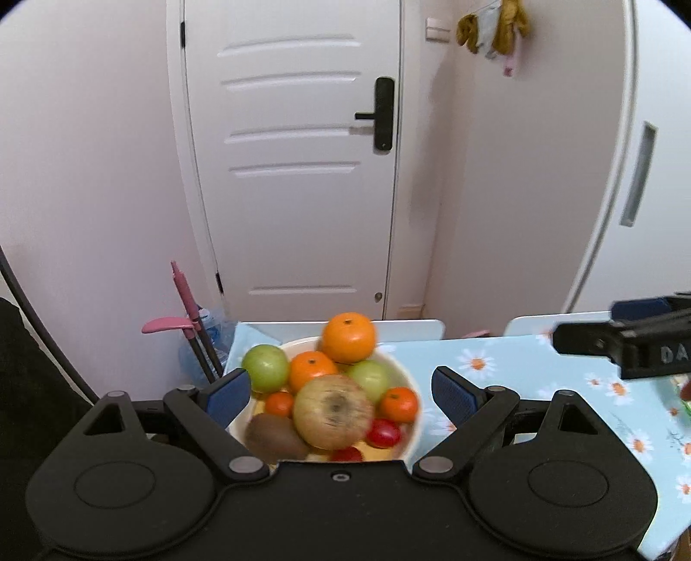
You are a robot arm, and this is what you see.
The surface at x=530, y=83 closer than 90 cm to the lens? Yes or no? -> Yes.
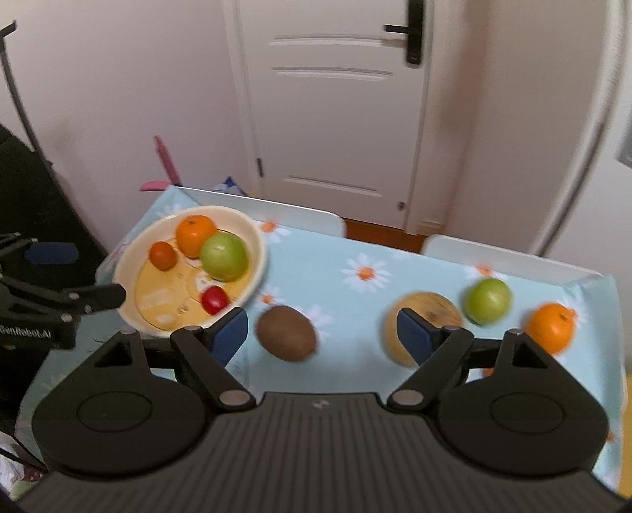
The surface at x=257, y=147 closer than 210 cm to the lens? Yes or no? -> Yes.
